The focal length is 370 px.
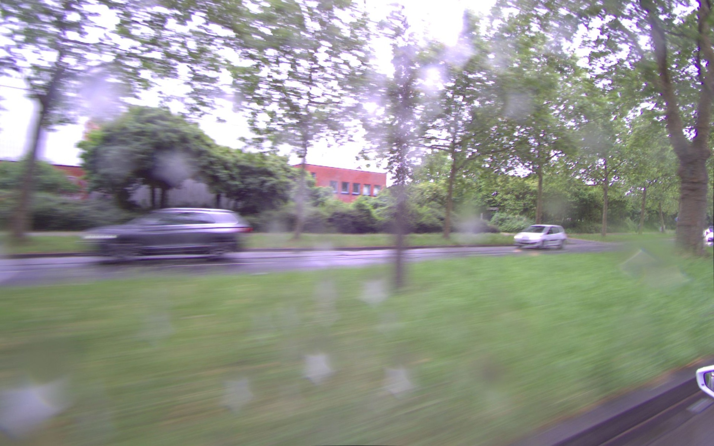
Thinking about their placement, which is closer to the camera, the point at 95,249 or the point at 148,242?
the point at 148,242

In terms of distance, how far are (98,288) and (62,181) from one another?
2177 centimetres

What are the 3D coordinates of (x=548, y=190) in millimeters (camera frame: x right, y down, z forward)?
(21978, -3913, 42693)

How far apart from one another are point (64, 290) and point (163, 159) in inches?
655

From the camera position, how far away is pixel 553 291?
513 centimetres

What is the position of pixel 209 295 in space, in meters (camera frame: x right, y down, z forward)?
(-2.40, 1.08, 5.88)

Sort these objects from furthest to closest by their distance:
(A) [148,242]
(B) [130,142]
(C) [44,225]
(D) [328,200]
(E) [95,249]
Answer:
(D) [328,200] → (B) [130,142] → (C) [44,225] → (E) [95,249] → (A) [148,242]

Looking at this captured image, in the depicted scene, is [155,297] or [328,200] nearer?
[155,297]

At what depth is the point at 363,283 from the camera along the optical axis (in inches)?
245

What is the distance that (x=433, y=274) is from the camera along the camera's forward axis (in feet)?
23.1

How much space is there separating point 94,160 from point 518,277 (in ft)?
80.6

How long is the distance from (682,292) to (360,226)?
2257 centimetres

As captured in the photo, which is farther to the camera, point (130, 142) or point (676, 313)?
point (130, 142)

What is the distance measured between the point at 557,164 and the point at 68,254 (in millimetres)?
41859

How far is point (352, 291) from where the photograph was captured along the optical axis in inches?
233

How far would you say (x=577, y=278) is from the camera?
6.70 m

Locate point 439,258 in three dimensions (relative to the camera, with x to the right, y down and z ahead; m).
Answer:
(1.68, 0.66, 7.72)

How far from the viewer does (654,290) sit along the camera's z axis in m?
5.94

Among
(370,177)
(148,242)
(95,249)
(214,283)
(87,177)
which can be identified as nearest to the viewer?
(214,283)

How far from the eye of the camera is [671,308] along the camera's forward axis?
5.19 meters

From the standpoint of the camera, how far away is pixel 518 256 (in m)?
9.59

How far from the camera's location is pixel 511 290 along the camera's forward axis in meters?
5.47

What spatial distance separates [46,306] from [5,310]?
43 cm
